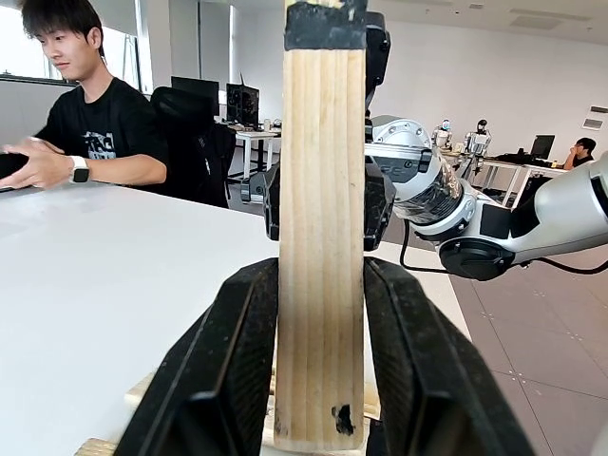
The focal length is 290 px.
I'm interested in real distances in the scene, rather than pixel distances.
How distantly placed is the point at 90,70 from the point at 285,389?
1.10 metres

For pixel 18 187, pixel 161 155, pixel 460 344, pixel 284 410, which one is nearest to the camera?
pixel 460 344

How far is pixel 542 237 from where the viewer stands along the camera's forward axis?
11.20 inches

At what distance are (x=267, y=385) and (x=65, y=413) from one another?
11.34 inches

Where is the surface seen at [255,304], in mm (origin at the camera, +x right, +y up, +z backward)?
(-14, -15, -72)

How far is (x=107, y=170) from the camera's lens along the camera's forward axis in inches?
30.69

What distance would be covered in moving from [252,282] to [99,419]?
280mm

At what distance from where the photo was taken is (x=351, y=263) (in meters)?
0.09

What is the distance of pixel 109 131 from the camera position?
2.808 feet

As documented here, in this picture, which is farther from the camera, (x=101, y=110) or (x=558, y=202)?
(x=101, y=110)

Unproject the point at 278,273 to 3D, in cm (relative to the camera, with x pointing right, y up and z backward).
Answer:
(-1.1, -0.9, -9.1)

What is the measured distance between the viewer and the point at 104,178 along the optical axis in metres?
0.78

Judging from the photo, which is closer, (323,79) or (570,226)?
(323,79)

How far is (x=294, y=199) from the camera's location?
0.304 ft

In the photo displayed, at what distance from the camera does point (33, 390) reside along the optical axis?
0.26m

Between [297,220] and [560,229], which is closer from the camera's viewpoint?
[297,220]

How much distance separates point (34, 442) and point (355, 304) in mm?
308

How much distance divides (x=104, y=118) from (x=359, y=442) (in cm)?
108.4

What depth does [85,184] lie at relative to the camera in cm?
78.9

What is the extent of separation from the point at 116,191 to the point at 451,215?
0.83 meters

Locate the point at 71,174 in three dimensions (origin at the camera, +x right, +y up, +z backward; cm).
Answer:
(-60.1, 18.0, -71.7)

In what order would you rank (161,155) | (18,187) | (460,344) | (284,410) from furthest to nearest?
(161,155), (18,187), (284,410), (460,344)

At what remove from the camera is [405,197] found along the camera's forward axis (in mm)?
282
